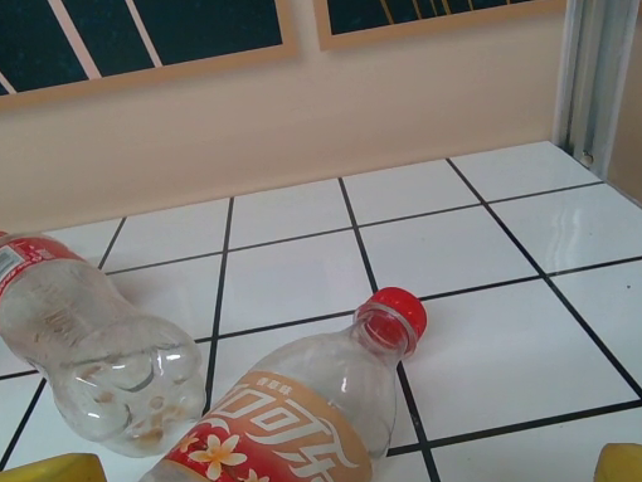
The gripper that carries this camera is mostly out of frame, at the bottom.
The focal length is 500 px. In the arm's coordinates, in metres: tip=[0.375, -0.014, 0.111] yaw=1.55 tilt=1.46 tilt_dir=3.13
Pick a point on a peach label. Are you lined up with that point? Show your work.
Peach label: pixel (280, 468)
Where the gripper would land if lowered vertically: below the picture
Error right in the picture ≈ -0.025 m
Error up in the picture ≈ 0.036 m
Picture right, in the arm's axes = (cos(yaw), sin(yaw)) = (cos(1.55), sin(1.55)) = (0.021, 1.000)
Picture up, in the arm's axes = (-sin(yaw), cos(yaw)) = (-1.000, 0.021)
Move = error right × picture right + error up × picture up = -0.025 × (0.021, 1.000) + 0.036 × (-1.000, 0.021) = (-0.037, -0.024) m
New position = tip + move = (0.375, -0.014) + (-0.037, -0.024) = (0.338, -0.038) m
Distance to move = √((-0.037)² + (-0.024)²) = 0.044 m
Lined up (within 0.02 m)? 0.044 ≥ 0.02, so no
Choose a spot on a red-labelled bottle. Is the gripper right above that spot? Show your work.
Red-labelled bottle: pixel (73, 339)
Where the gripper would land if lowered vertically: below the picture
Error right in the picture ≈ -0.134 m
Error up in the picture ≈ 0.123 m
Picture right, in the arm's axes = (cos(yaw), sin(yaw)) = (cos(1.55), sin(1.55)) = (0.021, 1.000)
Picture up, in the arm's axes = (-sin(yaw), cos(yaw)) = (-1.000, 0.021)
Move = error right × picture right + error up × picture up = -0.134 × (0.021, 1.000) + 0.123 × (-1.000, 0.021) = (-0.126, -0.131) m
New position = tip + move = (0.375, -0.014) + (-0.126, -0.131) = (0.249, -0.145) m
Distance to move = √((-0.126)² + (-0.131)²) = 0.182 m
Lined up (within 0.02 m)? 0.182 ≥ 0.02, so no
